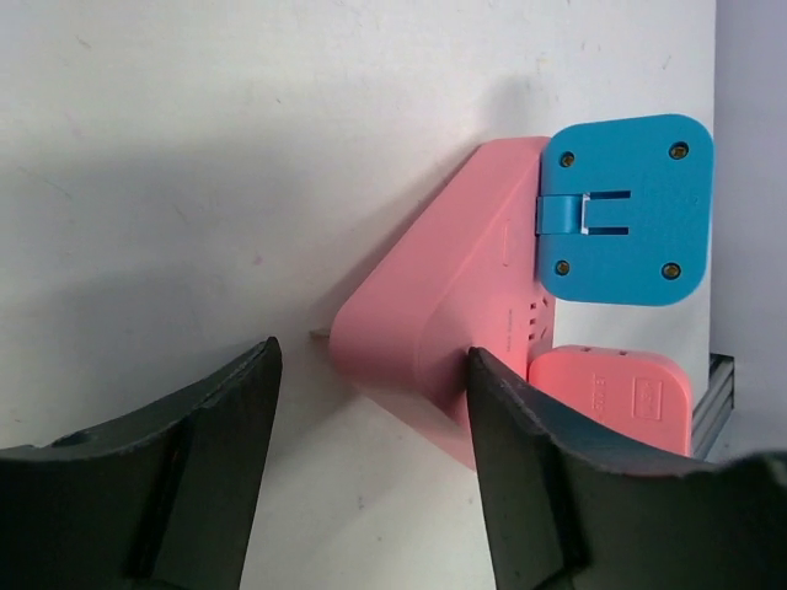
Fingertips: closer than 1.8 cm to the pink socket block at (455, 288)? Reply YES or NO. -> NO
